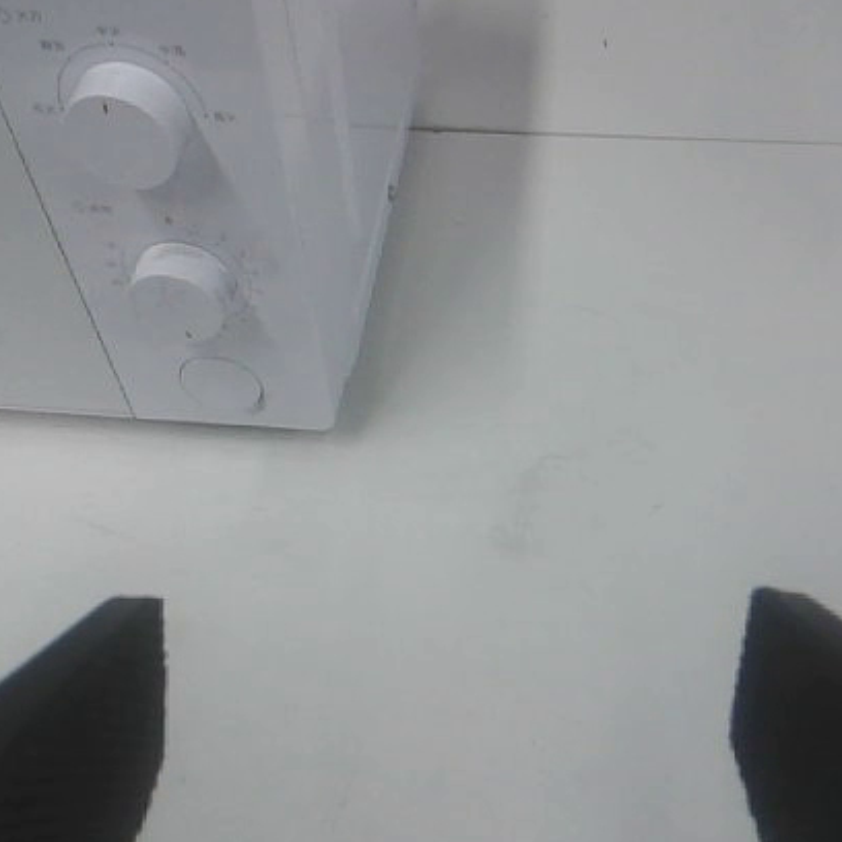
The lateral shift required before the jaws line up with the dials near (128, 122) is 9.3 cm left.
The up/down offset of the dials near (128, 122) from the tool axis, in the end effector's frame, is 3.9 cm up.
